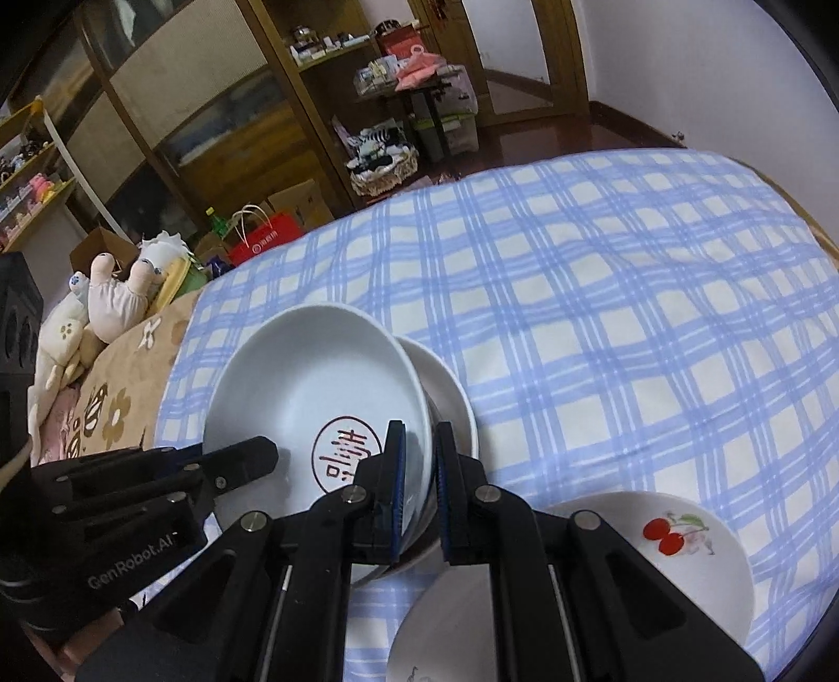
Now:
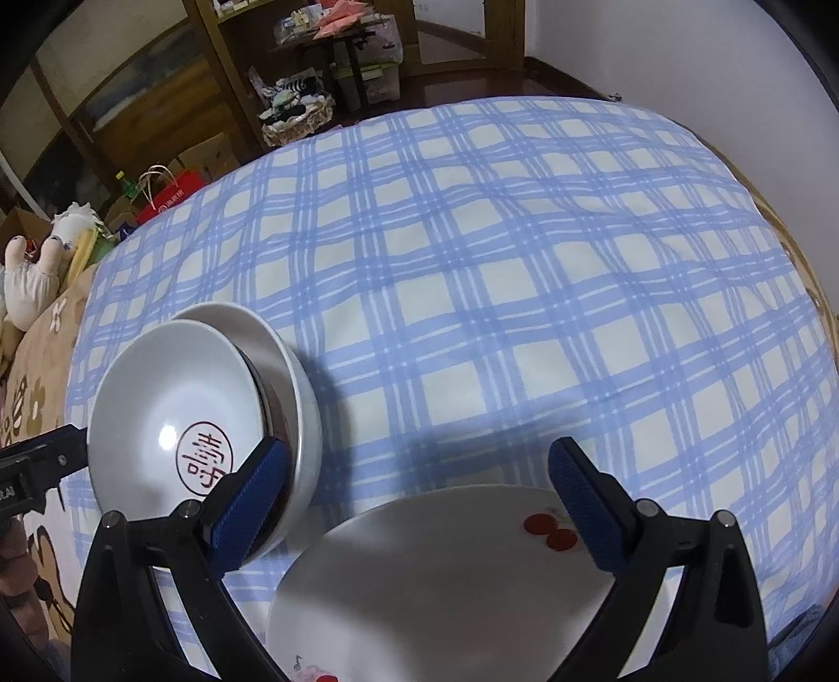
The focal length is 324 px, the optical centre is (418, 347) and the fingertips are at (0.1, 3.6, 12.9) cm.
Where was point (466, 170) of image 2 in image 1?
[574, 226]
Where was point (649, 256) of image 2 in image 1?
[730, 299]
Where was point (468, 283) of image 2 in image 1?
[591, 328]
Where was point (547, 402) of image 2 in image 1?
[658, 428]
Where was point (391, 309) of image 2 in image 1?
[529, 350]
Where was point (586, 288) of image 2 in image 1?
[684, 331]
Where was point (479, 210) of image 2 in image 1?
[592, 264]
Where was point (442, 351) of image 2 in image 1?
[574, 386]
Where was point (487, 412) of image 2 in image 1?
[611, 438]
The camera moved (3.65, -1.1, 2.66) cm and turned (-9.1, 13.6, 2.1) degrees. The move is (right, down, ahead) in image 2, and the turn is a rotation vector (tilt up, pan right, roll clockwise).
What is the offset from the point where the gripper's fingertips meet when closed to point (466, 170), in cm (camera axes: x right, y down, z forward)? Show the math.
Same point in image 1: (574, 226)
Lens distortion: too large to triangulate
Depth by eye ≈ 23.7 cm
Right of the camera ≈ 4.0 cm
Down from the camera ≈ -14.7 cm
From the fingertips = (right, down, depth) - fingertips = (4.0, -14.7, 23.7) - (0.1, 3.6, 12.9) = (3.9, -18.3, 10.8) cm
Between the fingers? no
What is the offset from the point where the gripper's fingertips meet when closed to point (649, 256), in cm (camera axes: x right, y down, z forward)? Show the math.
Same point in image 1: (730, 299)
Lens distortion: too large to triangulate
Depth by eye ≈ 17.4 cm
Right of the camera ≈ 15.8 cm
Down from the camera ≈ -6.3 cm
From the fingertips = (right, down, depth) - fingertips = (15.8, -6.3, 17.4) - (0.1, 3.6, 12.9) = (15.7, -9.9, 4.5) cm
Between the fingers? no
